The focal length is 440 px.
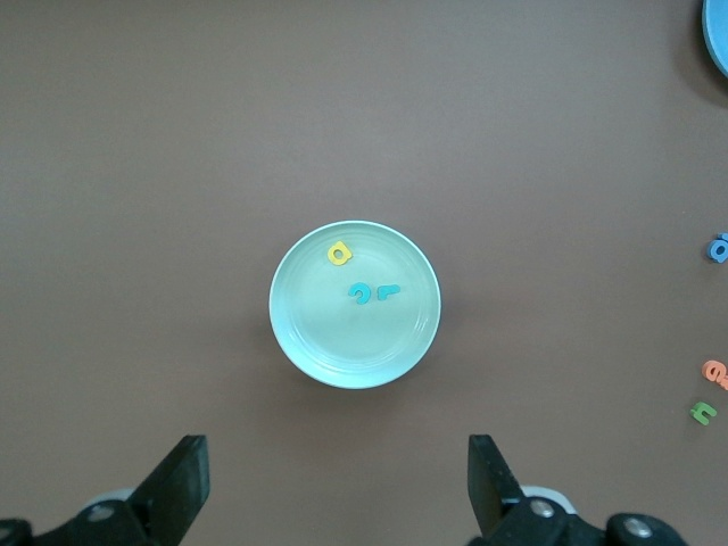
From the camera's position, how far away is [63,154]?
1.660 ft

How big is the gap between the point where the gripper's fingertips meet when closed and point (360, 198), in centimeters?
38.6

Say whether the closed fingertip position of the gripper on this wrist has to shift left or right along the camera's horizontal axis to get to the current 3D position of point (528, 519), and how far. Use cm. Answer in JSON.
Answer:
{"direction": "right", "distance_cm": 4.7}

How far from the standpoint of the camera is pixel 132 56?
1.619ft

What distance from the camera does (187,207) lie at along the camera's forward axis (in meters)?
0.52

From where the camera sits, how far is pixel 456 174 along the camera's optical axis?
1.689ft

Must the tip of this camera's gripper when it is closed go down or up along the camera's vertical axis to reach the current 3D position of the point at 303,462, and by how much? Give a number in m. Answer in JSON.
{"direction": "down", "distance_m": 0.172}

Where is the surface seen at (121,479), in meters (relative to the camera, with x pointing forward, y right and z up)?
(0.557, -0.314, -0.257)

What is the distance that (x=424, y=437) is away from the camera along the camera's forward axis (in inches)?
21.88

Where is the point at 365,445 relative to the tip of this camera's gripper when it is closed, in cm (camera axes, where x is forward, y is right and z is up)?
(39.2, 0.8, -14.9)

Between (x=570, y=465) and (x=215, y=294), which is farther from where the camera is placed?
(x=570, y=465)

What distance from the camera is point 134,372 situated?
1.773 feet

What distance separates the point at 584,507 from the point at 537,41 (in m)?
0.58

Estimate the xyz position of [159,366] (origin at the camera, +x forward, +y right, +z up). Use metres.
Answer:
(0.540, -0.256, -0.109)

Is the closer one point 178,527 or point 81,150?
point 178,527

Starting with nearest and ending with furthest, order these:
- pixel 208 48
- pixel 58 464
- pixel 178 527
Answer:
pixel 178 527, pixel 208 48, pixel 58 464

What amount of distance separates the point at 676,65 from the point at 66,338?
2.593 ft

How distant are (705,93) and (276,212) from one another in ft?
1.70

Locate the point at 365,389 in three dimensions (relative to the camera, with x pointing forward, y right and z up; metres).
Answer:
(0.547, -0.002, -0.138)

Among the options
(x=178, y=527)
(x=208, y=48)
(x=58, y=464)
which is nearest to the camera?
(x=178, y=527)

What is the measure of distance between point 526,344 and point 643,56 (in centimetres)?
35.9

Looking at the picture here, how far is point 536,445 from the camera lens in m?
0.56

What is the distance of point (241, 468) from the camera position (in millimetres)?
558

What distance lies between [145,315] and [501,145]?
470mm

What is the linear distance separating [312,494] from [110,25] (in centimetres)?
60.5

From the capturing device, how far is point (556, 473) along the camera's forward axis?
0.56 meters

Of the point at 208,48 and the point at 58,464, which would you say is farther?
the point at 58,464
